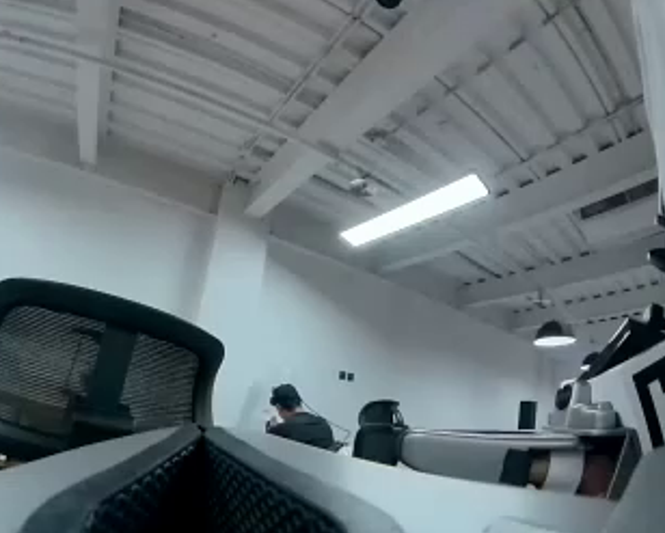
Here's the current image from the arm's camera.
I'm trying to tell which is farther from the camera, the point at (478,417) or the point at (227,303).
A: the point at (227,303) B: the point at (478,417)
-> B
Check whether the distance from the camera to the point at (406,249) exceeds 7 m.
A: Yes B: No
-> B
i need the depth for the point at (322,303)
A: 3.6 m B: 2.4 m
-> A
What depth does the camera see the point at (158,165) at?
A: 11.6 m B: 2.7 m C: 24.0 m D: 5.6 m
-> B
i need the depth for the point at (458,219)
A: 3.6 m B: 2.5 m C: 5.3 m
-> A
